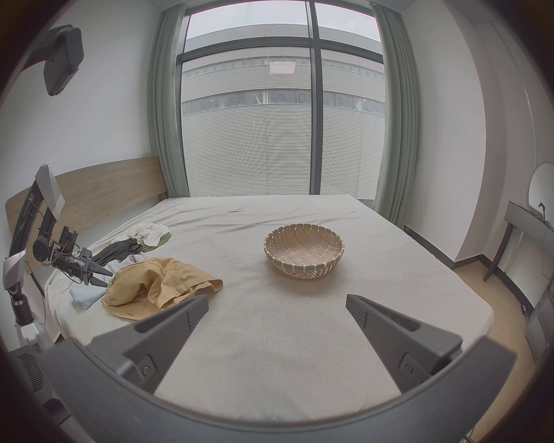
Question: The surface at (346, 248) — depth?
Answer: Depth: 57.6 cm.

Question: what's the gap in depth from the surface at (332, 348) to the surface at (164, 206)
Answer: Roughly 91.2 cm farther from the camera.

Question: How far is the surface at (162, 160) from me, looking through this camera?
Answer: About 125.0 cm from the camera.

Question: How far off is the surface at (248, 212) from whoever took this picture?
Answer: Roughly 98.3 cm from the viewpoint.

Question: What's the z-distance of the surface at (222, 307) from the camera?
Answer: It's roughly 35.1 cm from the lens.

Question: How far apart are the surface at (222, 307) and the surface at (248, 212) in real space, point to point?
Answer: Around 69.5 cm, point to point.

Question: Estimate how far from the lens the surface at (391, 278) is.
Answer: Roughly 40.0 cm from the viewpoint.

